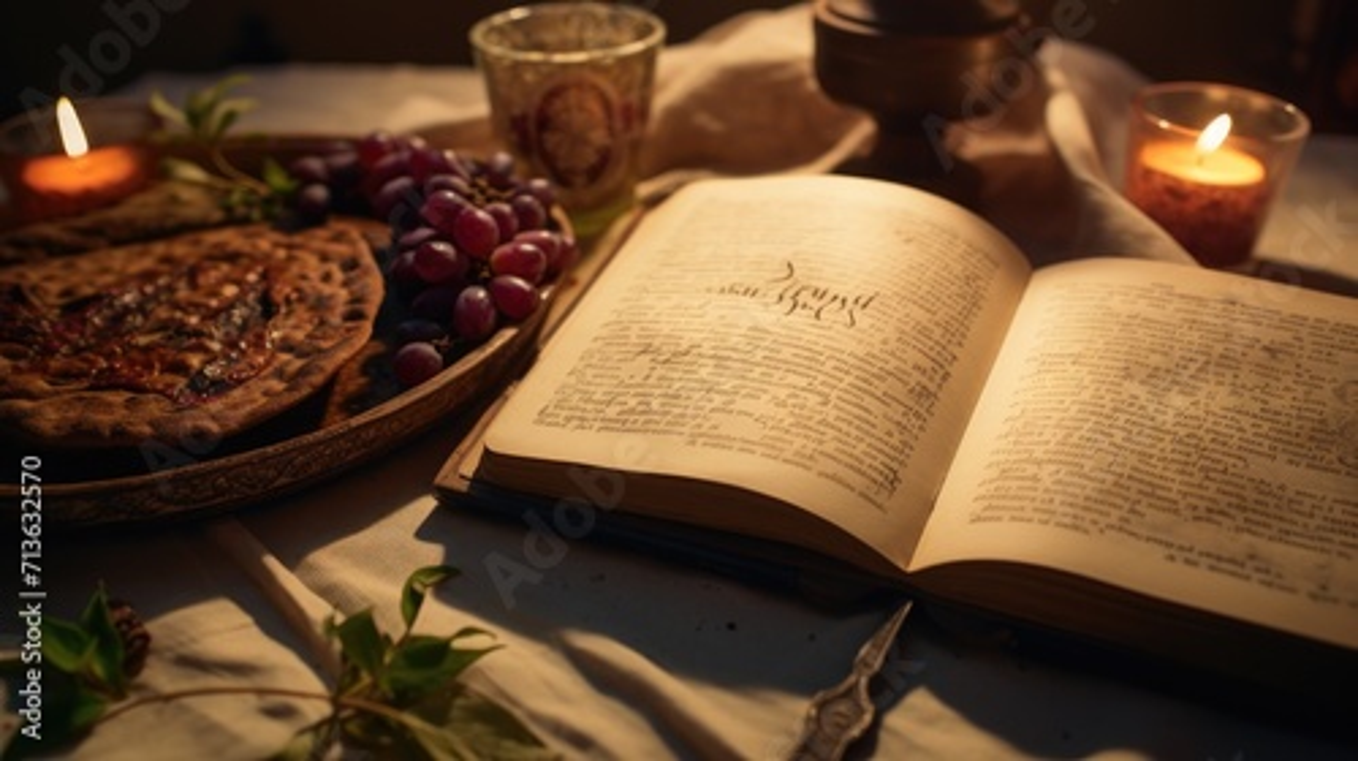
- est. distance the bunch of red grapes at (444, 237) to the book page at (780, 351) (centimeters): 13.6
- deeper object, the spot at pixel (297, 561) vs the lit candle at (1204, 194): lit candle at (1204, 194)
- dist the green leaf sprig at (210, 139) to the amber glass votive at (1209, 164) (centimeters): 39.7
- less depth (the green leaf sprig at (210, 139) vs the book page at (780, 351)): book page
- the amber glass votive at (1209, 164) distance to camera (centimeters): 68.9
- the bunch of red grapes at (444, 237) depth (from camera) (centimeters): 64.1
